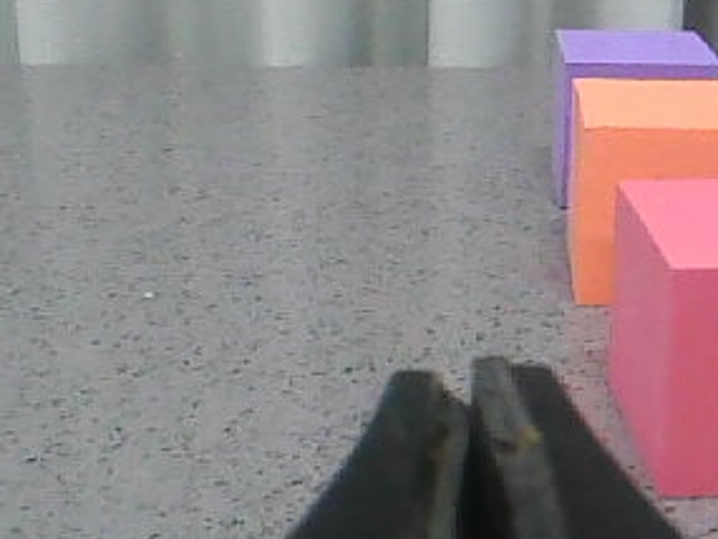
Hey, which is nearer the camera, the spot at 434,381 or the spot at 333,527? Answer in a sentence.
Out of the spot at 434,381 and the spot at 333,527, closest to the camera is the spot at 333,527.
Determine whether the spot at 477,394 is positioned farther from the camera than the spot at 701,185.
No
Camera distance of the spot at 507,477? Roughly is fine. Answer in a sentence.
By my estimate, the spot at 507,477 is 10cm from the camera.
